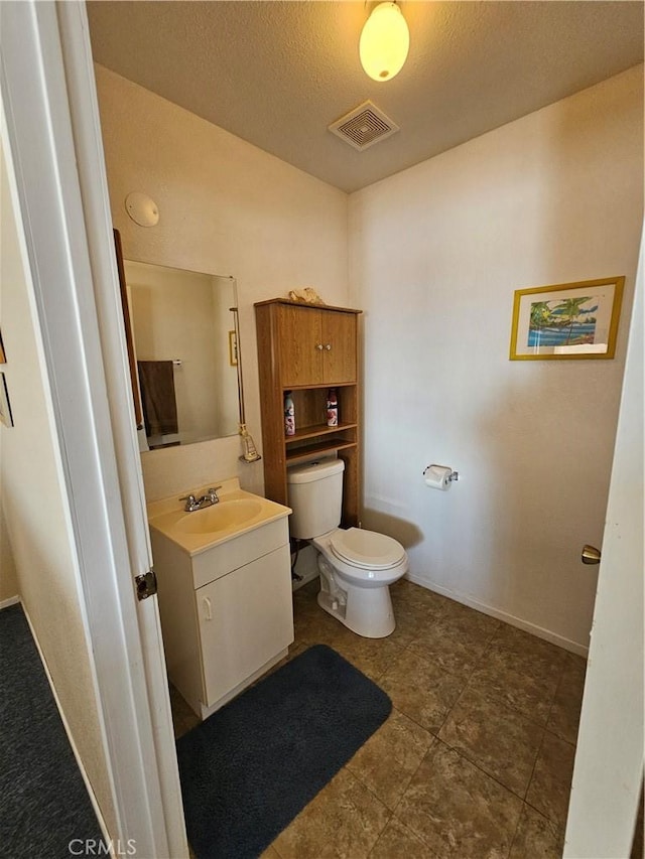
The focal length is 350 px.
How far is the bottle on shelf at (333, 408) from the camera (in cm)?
223.4
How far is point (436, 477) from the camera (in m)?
1.970
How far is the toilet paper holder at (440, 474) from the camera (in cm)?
198.8
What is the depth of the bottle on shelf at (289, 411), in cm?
197.6
